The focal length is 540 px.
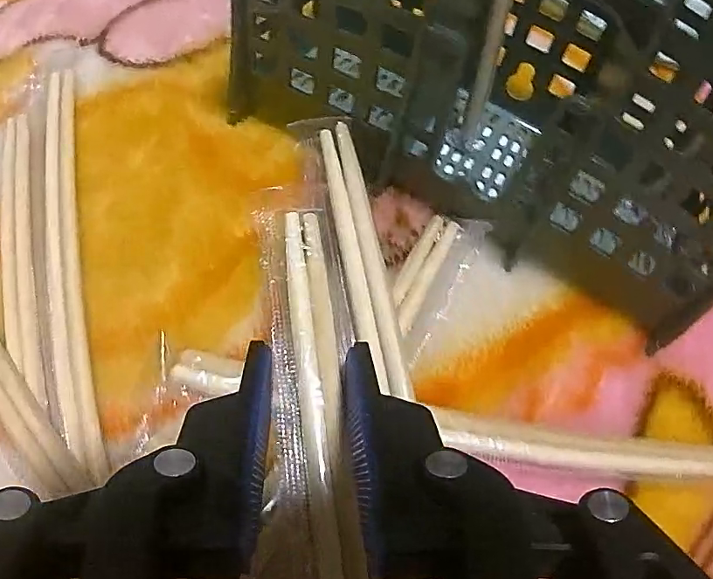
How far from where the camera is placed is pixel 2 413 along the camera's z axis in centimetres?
11.5

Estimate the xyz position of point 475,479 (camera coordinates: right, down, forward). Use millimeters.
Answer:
(19, 30, 80)

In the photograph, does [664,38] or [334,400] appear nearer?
[664,38]

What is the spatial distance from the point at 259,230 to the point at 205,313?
31 millimetres

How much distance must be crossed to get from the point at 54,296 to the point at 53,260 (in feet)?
0.040

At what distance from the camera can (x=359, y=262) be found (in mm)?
141

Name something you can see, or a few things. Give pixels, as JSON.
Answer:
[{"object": "dark green perforated utensil basket", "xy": [575, 23]}]

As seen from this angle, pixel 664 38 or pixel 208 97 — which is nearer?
pixel 664 38

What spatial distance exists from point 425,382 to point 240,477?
0.240 feet

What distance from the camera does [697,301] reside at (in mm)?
138

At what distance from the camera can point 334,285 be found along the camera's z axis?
0.461 feet

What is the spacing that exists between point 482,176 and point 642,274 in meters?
0.058

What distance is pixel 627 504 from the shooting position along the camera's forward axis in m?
0.071

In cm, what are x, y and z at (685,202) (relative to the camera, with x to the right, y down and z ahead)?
(8.6, -2.0, 12.0)

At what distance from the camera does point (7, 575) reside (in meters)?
0.052

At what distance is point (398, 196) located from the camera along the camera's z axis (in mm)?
172

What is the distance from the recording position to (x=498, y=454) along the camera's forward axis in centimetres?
13.4
